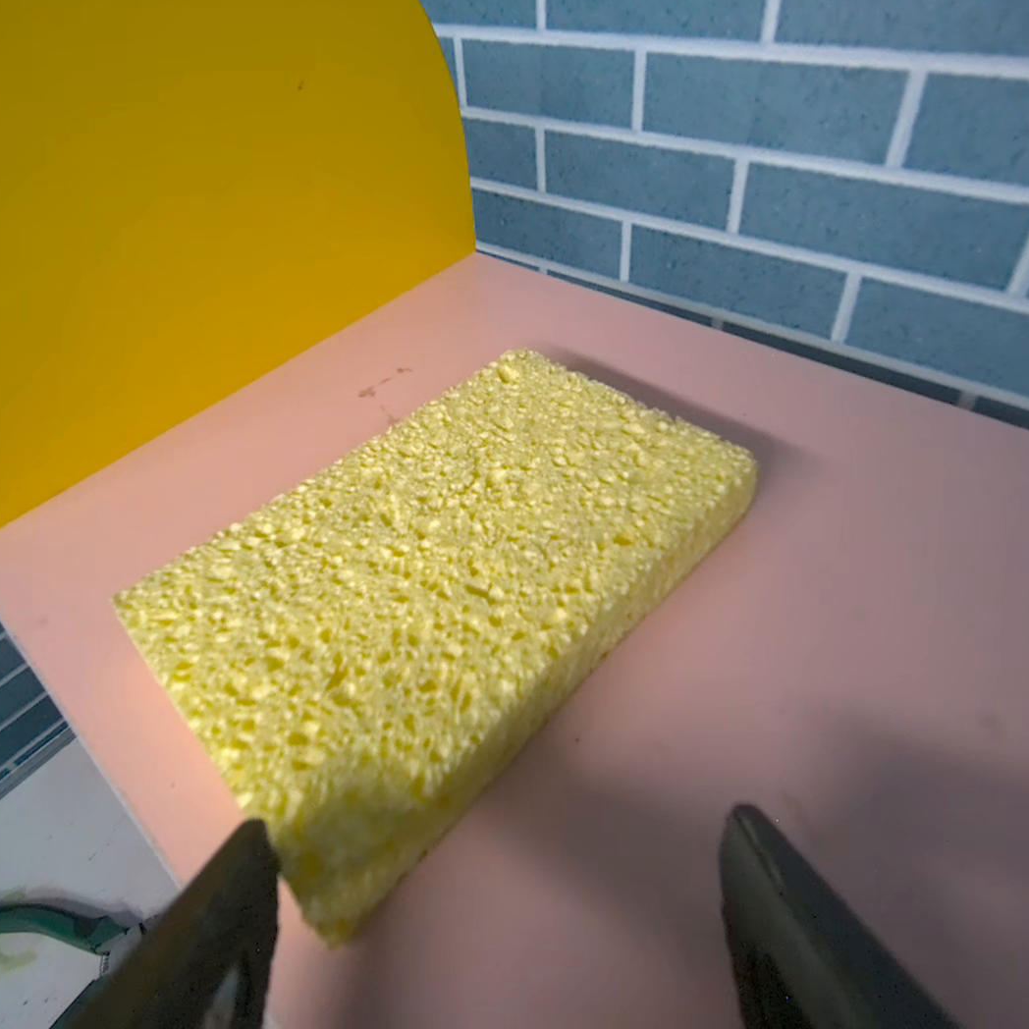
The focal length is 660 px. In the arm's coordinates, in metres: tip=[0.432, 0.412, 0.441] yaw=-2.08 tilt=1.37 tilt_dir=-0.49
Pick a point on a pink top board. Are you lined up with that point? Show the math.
Pink top board: at (959, 666)
Where the gripper would land if it went straight down: (490, 902)
Error right in the image ≈ 0.091 m
Error up in the image ≈ 0.035 m
Image right, in the arm's axes = (cos(yaw), sin(yaw)) = (cos(-2.08), sin(-2.08)) = (-0.487, -0.873)
Image up, in the arm's axes = (-sin(yaw), cos(yaw)) = (0.873, -0.487)
Move = error right · image right + error up · image up = 0.091 · (-0.487, -0.873) + 0.035 · (0.873, -0.487) = (-0.014, -0.096) m
Goal = tip + move = (0.432, 0.412) + (-0.014, -0.096) = (0.418, 0.316) m
Length of the move = √((-0.014)² + (-0.096)²) = 0.097 m
Lined up (within 0.02 m)? 0.097 ≥ 0.02, so no
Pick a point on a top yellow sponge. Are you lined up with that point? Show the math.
Top yellow sponge: at (438, 626)
Where the gripper would land if it went straight down: (490, 902)
Error right in the image ≈ -0.008 m
Error up in the image ≈ 0.038 m
Image right, in the arm's axes = (cos(yaw), sin(yaw)) = (cos(-2.08), sin(-2.08)) = (-0.487, -0.873)
Image up, in the arm's axes = (-sin(yaw), cos(yaw)) = (0.873, -0.487)
Move = error right · image right + error up · image up = -0.008 · (-0.487, -0.873) + 0.038 · (0.873, -0.487) = (0.037, -0.012) m
Goal = tip + move = (0.432, 0.412) + (0.037, -0.012) = (0.469, 0.400) m
Length of the move = √(0.037² + (-0.012)²) = 0.039 m
Lined up (within 0.02 m)? 0.039 ≥ 0.02, so no
